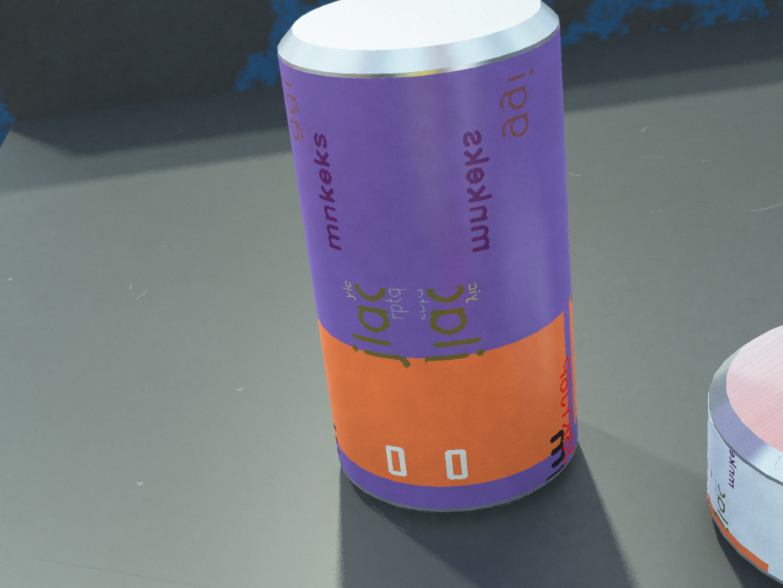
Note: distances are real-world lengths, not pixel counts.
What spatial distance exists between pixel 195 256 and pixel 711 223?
19.8 centimetres

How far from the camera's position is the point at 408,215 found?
26.9 centimetres

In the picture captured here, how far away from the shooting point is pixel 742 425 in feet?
0.891

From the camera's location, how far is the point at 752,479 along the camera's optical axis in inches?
10.47

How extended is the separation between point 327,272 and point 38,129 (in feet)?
1.328

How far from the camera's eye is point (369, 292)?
0.282 m

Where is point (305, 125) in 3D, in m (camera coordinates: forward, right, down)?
(0.274, -0.019, -0.038)

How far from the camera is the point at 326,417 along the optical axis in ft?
1.177

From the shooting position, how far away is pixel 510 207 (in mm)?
273

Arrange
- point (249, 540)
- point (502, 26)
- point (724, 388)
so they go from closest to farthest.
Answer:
point (502, 26) < point (724, 388) < point (249, 540)

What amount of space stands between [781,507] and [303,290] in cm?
21.6

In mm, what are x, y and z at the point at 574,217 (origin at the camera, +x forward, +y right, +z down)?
(470, 71, -30)

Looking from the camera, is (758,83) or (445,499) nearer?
(445,499)

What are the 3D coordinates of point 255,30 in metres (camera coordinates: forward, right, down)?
(0.660, -0.074, -0.144)

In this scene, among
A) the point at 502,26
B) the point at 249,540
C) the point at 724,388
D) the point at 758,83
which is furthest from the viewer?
the point at 758,83

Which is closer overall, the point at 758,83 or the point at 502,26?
the point at 502,26

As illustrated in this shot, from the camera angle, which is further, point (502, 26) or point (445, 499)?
point (445, 499)

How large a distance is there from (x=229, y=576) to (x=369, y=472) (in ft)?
0.144

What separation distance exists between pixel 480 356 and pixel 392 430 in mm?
31

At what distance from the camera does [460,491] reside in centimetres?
30.2

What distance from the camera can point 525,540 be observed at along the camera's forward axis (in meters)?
0.298

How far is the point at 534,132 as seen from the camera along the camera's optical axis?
0.889 feet

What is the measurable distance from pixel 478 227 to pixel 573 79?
37.5 centimetres
